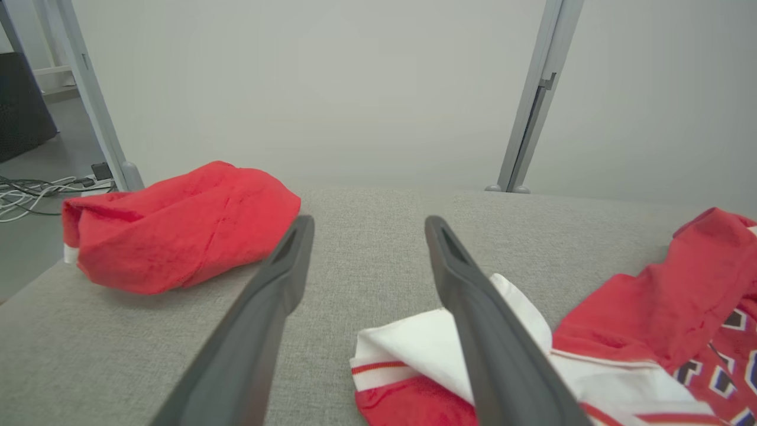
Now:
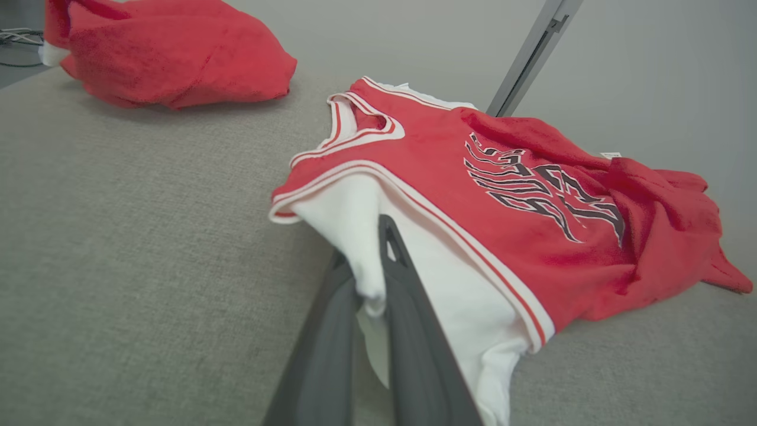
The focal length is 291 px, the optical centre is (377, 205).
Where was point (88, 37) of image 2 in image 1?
[95, 252]
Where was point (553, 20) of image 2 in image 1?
[542, 79]
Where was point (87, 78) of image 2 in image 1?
[99, 283]
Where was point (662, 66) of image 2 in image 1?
[669, 94]
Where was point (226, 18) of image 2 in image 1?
[228, 182]
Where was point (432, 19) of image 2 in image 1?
[424, 107]
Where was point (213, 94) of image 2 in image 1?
[220, 267]
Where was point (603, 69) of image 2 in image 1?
[607, 111]
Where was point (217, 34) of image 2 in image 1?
[219, 206]
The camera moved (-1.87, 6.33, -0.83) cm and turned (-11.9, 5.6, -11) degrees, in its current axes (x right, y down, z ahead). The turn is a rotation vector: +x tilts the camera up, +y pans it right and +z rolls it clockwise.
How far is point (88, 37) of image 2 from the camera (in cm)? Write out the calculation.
Same point in image 1: (95, 252)
Lens distortion: too large to triangulate
Depth ≈ 17.0 cm
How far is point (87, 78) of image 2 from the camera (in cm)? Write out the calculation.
Same point in image 1: (99, 283)
Lens distortion: too large to triangulate
Depth ≈ 18.9 cm
